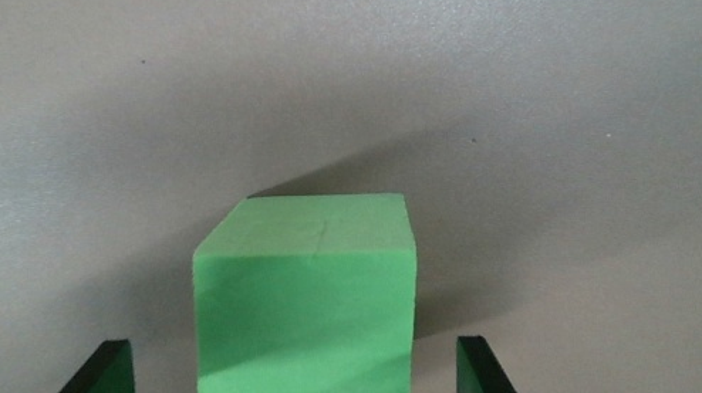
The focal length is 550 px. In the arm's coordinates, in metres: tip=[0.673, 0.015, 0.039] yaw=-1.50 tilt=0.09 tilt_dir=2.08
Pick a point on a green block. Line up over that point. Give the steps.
Green block: at (303, 278)
Where the gripper would land: (296, 345)
Error right in the image ≈ 0.005 m
Error up in the image ≈ 0.028 m
Image right, in the arm's axes = (cos(yaw), sin(yaw)) = (cos(-1.50), sin(-1.50)) = (0.071, -0.997)
Image up, in the arm's axes = (-sin(yaw), cos(yaw)) = (0.997, 0.071)
Move = error right · image right + error up · image up = 0.005 · (0.071, -0.997) + 0.028 · (0.997, 0.071) = (0.028, -0.003) m
Goal = tip + move = (0.673, 0.015) + (0.028, -0.003) = (0.701, 0.012) m
Length of the move = √(0.028² + (-0.003)²) = 0.028 m
Already lined up (within 0.02 m)? 0.028 ≥ 0.02, so no
